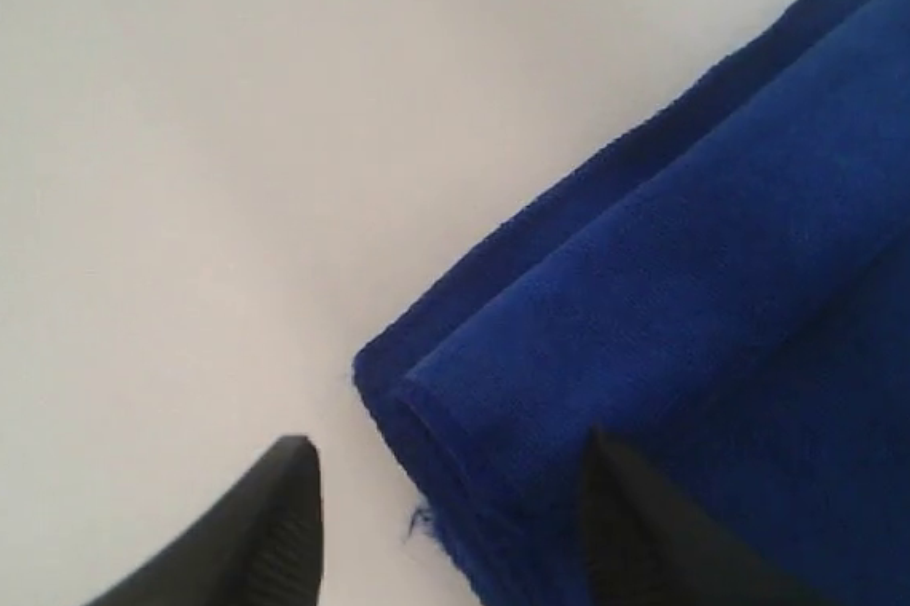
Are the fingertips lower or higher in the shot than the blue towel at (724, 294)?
In the shot, the fingertips appear lower than the blue towel at (724, 294).
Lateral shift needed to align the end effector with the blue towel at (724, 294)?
Something like 6.7 cm right.
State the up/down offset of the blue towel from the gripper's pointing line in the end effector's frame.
Jog 0.2 cm up.
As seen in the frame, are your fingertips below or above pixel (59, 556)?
The fingertips appear above pixel (59, 556) in the frame.
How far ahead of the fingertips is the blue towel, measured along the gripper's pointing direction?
Still 7.7 cm.
